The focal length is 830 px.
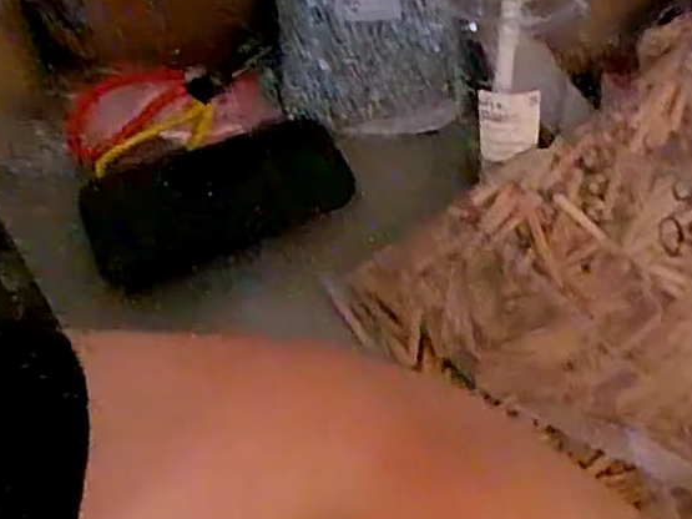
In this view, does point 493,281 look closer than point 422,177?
Yes

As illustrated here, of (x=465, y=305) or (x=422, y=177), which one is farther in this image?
(x=422, y=177)

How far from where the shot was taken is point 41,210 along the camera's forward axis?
598mm

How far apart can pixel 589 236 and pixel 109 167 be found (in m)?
0.328

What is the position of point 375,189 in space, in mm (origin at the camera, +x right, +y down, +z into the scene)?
(24, -55, 643)

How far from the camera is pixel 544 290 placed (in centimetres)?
48.5

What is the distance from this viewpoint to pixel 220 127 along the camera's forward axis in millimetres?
618

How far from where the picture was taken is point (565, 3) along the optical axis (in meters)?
0.486

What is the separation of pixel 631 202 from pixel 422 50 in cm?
19.8

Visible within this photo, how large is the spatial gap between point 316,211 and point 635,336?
235 mm

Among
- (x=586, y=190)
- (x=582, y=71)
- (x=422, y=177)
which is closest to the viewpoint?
(x=586, y=190)

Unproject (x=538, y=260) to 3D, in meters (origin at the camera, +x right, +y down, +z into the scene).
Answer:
(0.115, 0.001, 0.489)

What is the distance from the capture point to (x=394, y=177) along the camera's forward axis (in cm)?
63.9

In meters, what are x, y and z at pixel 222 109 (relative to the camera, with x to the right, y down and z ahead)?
(-0.088, -0.110, 0.617)

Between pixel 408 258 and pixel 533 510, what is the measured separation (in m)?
0.169

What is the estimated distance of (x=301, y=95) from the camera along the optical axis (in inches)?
23.85

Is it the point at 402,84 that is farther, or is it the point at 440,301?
the point at 402,84

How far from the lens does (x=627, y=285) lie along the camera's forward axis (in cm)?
47.0

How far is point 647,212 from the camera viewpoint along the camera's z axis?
18.29 inches

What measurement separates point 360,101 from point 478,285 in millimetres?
187

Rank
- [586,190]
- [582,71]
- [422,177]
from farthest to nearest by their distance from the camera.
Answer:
[422,177]
[582,71]
[586,190]

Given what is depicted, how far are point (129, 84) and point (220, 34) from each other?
0.243 feet

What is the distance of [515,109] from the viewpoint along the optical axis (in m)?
0.500
